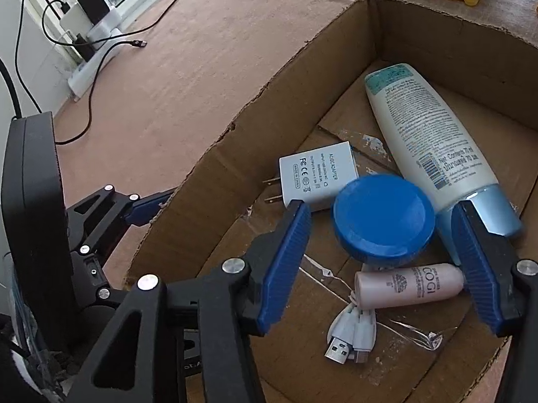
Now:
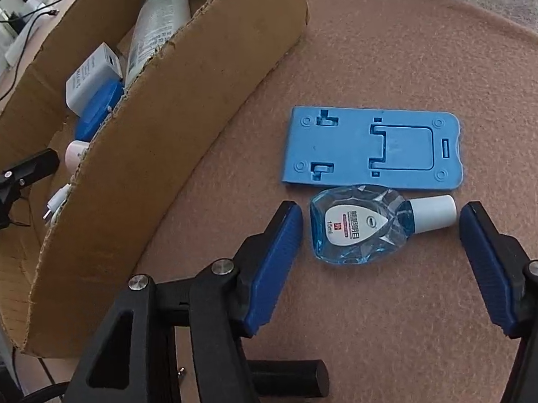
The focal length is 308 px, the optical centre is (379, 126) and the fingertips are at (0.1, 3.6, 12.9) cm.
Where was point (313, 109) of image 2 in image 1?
out of view
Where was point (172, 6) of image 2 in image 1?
[444, 109]
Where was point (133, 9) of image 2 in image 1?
[334, 81]
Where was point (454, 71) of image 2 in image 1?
out of view
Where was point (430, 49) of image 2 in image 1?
out of view
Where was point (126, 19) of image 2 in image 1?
[327, 93]
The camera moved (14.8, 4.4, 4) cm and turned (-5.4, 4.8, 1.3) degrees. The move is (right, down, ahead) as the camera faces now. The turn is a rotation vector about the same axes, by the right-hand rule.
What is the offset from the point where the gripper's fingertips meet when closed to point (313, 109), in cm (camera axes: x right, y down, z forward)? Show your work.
In image 1: out of view, so can't triangulate
Estimated depth ≈ 13.7 cm
Right of the camera = (x - centre x) * depth / focal length = (313 - 379) * 13.7 / 308 = -2.9 cm
Down from the camera = (y - centre y) * depth / focal length = (109 - 126) * 13.7 / 308 = -0.8 cm
From the fingertips = (right, down, depth) - fingertips = (-2.9, -0.8, 13.7) - (0.1, 3.6, 12.9) = (-3.0, -4.4, 0.8) cm
Would the fingertips close on that exact spot? no
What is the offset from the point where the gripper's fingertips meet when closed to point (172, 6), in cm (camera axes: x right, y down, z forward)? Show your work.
In image 1: (444, 109)
Lens distortion: too large to triangulate
Estimated depth ≈ 14.7 cm
Right of the camera ≈ -12.8 cm
Down from the camera ≈ -7.4 cm
From the fingertips = (right, down, depth) - fingertips = (-12.8, -7.4, 14.7) - (0.1, 3.6, 12.9) = (-12.9, -11.0, 1.8) cm
Would the fingertips close on that exact spot? no
